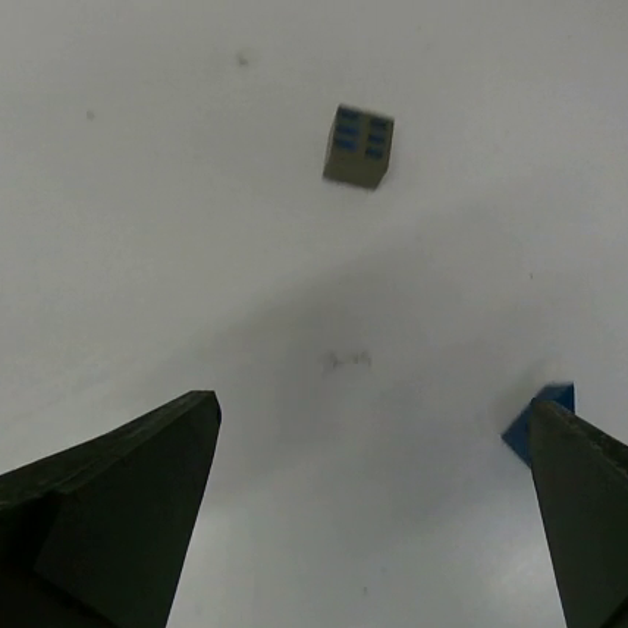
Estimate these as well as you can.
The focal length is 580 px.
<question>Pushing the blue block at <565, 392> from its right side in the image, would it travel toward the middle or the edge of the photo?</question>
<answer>The middle.</answer>
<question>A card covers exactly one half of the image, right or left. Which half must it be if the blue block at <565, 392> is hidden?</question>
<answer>Right.</answer>
